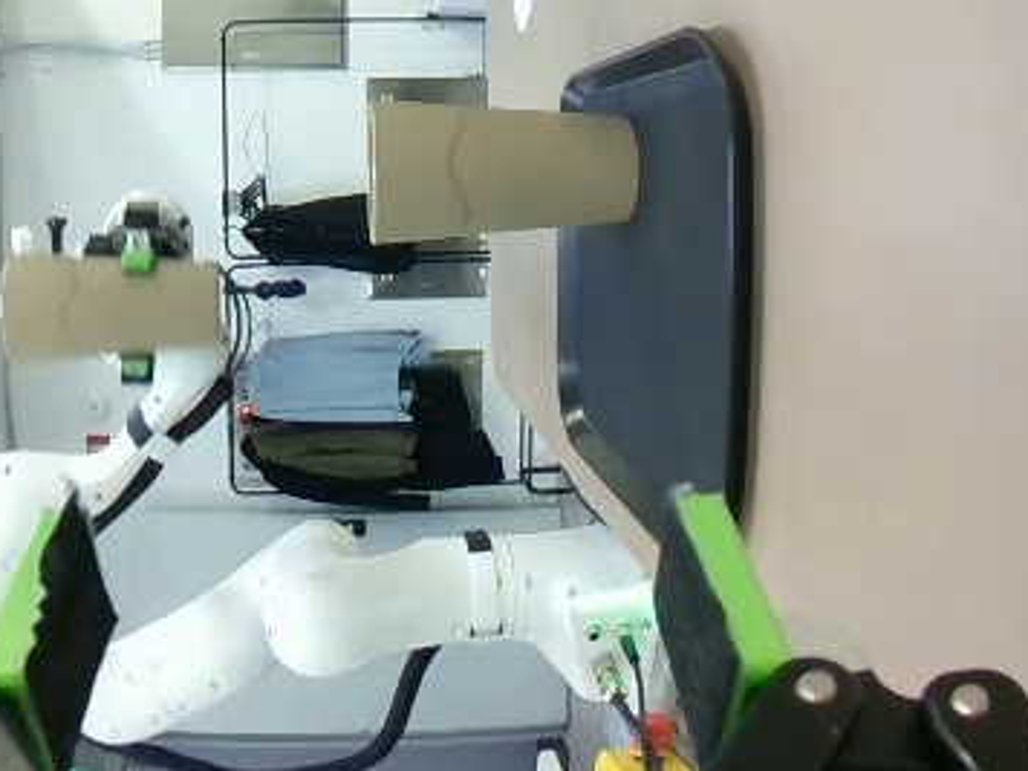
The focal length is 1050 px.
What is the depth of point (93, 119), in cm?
425.2
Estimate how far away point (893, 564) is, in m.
0.309
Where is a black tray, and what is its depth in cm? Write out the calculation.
Position in the image: (651, 287)
Endpoints: (655, 44), (655, 532)
Size in the image = 532 - 44 = 488 px
Actual size ≈ 26.2 cm
Depth = focal length · actual size / size in the image = 1050 · 26.2 / 488 = 56.4 cm
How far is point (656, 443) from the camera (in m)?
0.560
